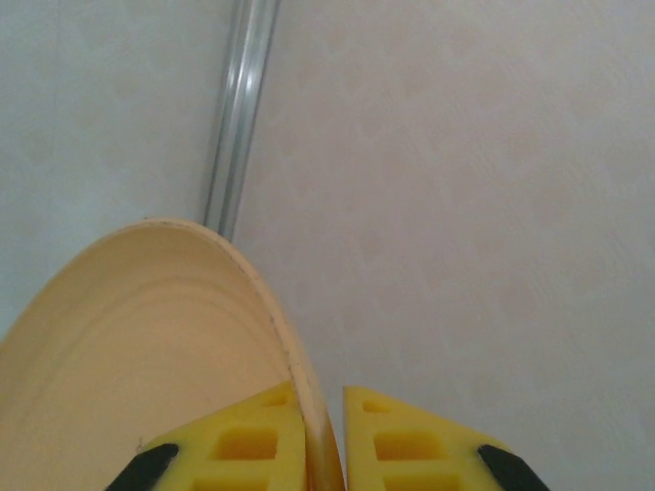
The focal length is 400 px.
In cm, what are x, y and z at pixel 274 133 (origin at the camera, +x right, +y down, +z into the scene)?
(-5.9, -12.9, 44.9)

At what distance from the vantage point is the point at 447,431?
68 millimetres

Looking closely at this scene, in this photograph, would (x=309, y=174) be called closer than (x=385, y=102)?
No

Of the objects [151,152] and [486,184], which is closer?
[486,184]

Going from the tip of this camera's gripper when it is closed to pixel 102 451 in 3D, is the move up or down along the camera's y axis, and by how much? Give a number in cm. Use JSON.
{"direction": "down", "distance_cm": 4.1}

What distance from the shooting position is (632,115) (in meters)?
0.248

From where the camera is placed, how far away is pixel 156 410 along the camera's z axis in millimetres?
144

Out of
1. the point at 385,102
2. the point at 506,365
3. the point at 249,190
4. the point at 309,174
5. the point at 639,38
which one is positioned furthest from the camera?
the point at 249,190

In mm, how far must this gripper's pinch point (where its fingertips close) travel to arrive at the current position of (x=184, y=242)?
72

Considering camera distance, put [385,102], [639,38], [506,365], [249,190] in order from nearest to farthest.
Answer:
[639,38]
[506,365]
[385,102]
[249,190]

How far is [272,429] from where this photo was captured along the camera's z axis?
7.0cm

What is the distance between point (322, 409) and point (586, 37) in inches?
11.92

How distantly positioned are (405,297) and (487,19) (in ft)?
0.744

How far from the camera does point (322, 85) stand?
0.404 m

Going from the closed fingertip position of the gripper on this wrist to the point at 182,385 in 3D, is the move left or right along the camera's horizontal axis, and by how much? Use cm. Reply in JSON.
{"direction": "left", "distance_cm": 5.1}

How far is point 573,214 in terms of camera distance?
0.270m

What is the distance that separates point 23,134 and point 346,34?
0.296m

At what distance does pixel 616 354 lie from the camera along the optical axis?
0.845ft

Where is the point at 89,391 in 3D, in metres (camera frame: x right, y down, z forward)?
(-0.094, 0.056, 0.158)

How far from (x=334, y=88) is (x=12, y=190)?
299 millimetres

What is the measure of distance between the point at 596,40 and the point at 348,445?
12.10 inches

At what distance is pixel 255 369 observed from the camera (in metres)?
0.123

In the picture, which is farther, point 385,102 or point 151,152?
point 151,152

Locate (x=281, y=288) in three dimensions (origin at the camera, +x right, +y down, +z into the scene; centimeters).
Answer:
(-5.0, 4.4, 44.7)

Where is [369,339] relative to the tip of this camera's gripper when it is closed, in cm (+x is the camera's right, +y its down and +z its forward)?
(3.9, 4.8, 28.3)

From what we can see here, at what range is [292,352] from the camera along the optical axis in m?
0.078

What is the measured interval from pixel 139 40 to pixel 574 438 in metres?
0.485
